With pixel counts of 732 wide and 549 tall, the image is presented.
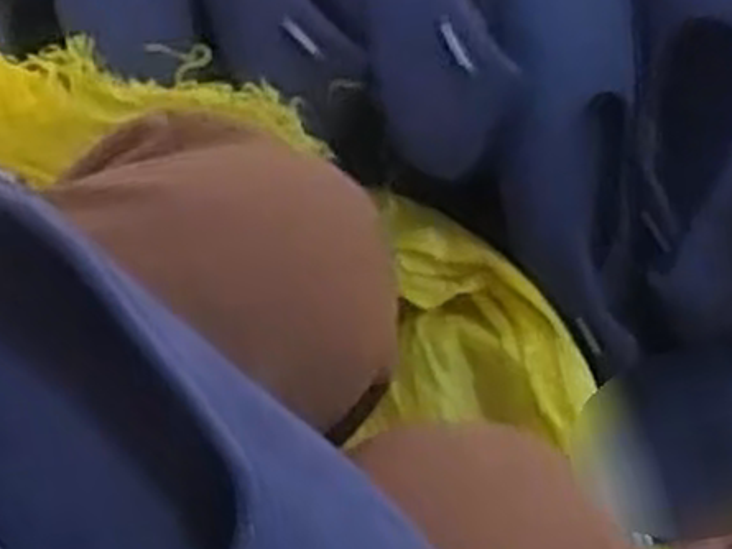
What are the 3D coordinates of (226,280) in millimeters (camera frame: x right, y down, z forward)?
(-42, 2, 380)

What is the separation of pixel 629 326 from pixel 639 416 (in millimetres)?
54

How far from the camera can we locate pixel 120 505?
0.348 meters

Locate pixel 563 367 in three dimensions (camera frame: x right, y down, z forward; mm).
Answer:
(108, 52, 720)

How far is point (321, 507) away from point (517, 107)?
0.389 meters

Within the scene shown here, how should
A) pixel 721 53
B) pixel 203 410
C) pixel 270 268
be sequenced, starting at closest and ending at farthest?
pixel 203 410
pixel 270 268
pixel 721 53

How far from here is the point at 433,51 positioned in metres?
0.683

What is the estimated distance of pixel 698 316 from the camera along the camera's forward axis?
2.391 ft

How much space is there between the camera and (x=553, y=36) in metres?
0.706

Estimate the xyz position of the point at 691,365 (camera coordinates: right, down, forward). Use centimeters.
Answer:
(18.3, 5.3, 74.8)

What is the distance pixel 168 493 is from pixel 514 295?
0.428m

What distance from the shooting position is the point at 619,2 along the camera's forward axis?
2.322ft

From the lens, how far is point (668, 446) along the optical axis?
2.467 feet

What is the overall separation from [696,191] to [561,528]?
1.218 feet

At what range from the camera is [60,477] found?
0.349 m

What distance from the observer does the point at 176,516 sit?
0.347m

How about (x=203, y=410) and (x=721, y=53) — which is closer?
(x=203, y=410)

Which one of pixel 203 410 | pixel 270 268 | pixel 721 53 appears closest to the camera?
pixel 203 410

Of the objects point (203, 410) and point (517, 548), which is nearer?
point (203, 410)

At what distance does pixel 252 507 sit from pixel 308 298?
8.2 cm

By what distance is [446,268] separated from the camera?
773 mm

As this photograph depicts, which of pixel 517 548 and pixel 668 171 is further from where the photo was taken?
pixel 668 171

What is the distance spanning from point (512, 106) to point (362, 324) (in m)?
0.306
